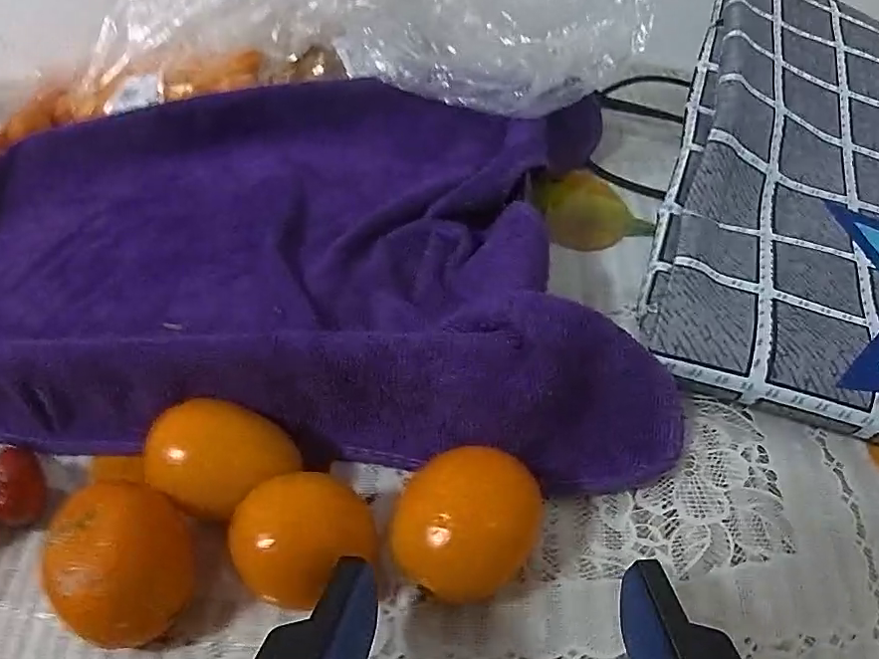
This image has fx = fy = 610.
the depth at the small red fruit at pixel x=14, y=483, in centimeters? 13.8 centimeters.
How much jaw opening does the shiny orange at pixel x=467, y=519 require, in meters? 0.030 meters.
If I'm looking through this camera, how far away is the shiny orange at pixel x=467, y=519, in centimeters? 12.5 centimeters.
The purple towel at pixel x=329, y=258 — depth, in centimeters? 21.5 centimeters.
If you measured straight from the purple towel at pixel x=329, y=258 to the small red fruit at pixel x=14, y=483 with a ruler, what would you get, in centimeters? 13.5 centimeters.
